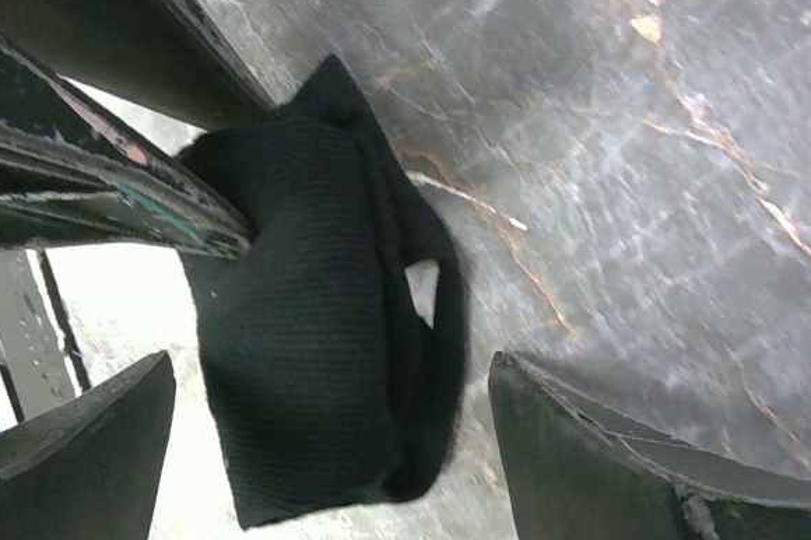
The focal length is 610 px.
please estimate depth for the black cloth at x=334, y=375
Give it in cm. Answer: Approximately 12.9 centimeters.
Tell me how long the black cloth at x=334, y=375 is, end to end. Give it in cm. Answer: I'd say 9.6 centimeters.
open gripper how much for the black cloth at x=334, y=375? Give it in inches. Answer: I'd estimate 2.6 inches.
